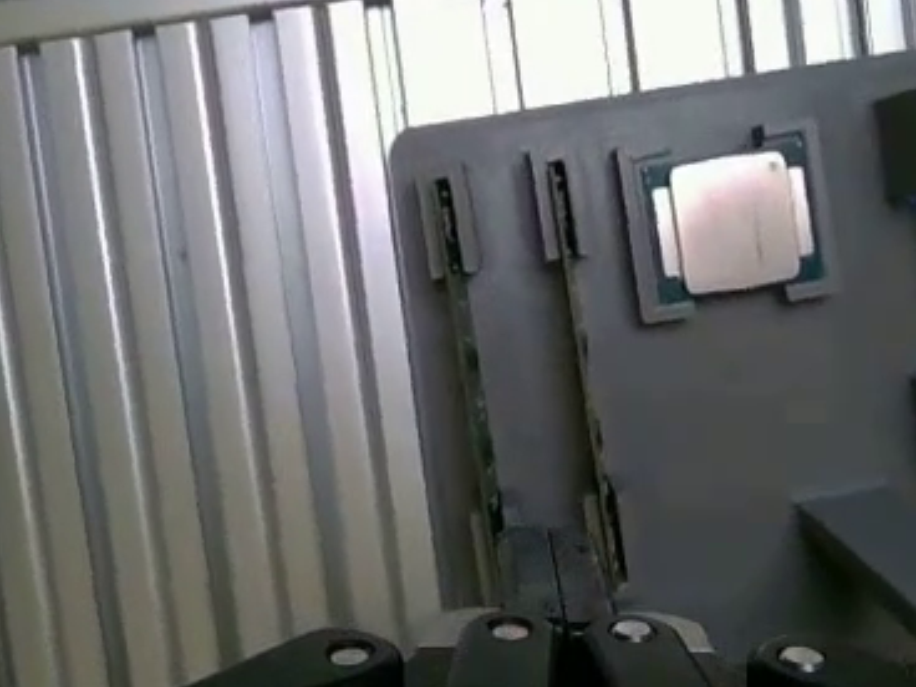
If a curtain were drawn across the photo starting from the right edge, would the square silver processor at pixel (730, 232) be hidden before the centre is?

yes

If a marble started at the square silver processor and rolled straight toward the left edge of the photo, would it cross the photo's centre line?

yes

